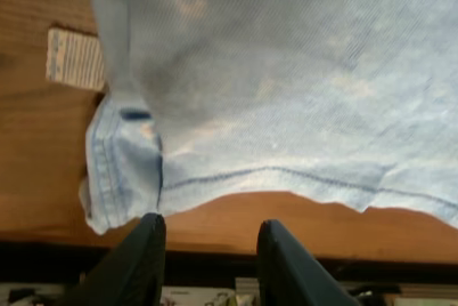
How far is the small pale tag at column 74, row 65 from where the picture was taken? Somewhere near 136 millimetres.
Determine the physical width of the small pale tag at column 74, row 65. The small pale tag at column 74, row 65: about 20 millimetres.
